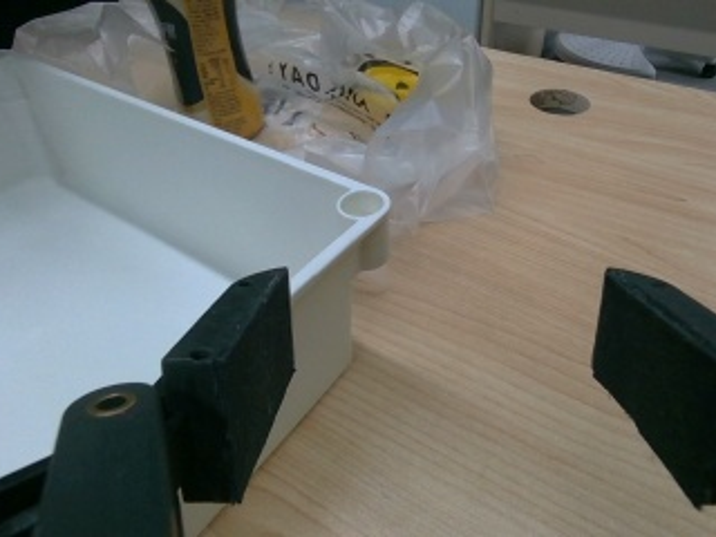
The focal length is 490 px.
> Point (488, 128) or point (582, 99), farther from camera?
point (582, 99)
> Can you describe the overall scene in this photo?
A robot gripper with two dark fingers is positioned over a light wood-grain table, next to an open white tray. Behind the tray are a crinkled clear plastic bag with printing on it and a container with a yellow-orange and dark label. A round metallic disc is visible on the table further back.
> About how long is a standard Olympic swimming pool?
50 metres
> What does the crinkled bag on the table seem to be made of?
It seems to be made of thin, see-through plastic.
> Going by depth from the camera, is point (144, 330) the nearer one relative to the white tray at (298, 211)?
No
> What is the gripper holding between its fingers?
Nothing; the gap is empty.
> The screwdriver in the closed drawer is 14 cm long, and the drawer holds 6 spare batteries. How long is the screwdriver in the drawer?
14 cm
